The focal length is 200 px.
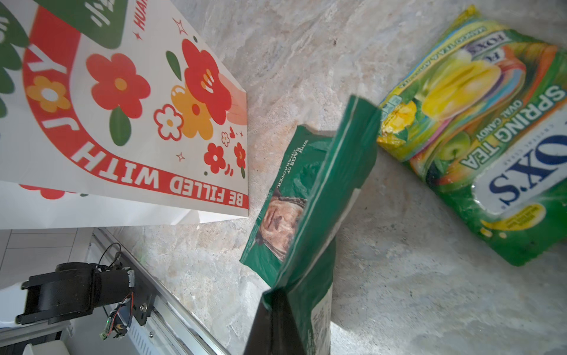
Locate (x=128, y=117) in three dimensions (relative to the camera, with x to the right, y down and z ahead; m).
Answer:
(-0.122, -0.059, 0.168)

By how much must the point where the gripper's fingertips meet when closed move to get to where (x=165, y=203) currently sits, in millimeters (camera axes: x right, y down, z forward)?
(-106, -39, 104)

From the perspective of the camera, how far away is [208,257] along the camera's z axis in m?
0.338

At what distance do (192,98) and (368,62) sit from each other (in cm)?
21.4

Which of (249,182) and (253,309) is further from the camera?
(249,182)

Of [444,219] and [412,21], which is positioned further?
[412,21]

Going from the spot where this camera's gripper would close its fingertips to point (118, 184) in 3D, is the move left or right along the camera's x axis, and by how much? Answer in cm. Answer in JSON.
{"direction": "left", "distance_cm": 12.7}

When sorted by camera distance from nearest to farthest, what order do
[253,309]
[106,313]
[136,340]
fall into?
[253,309] < [136,340] < [106,313]

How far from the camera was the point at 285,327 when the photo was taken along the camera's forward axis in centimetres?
6.9

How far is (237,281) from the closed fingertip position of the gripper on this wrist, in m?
0.222

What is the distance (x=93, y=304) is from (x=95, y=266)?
6.6 cm

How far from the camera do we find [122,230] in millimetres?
529

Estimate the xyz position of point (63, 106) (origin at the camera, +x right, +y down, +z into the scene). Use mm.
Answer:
(-142, -54, 135)

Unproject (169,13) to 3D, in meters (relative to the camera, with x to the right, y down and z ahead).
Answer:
(-0.109, -0.175, 0.210)

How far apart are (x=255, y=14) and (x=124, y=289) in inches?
22.43

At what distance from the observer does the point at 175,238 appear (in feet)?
1.300

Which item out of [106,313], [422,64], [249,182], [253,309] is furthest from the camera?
[106,313]

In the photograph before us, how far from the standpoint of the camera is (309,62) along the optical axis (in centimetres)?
29.0

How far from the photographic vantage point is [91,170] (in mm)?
150

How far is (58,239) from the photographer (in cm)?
57.4

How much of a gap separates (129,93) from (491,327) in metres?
0.344

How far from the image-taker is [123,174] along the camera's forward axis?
0.549 ft

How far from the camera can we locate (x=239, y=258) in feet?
0.993

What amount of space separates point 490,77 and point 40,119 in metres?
0.322

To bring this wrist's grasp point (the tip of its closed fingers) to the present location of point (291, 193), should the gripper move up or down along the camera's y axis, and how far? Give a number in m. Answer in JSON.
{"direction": "up", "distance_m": 0.047}

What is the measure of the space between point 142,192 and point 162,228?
28.2cm
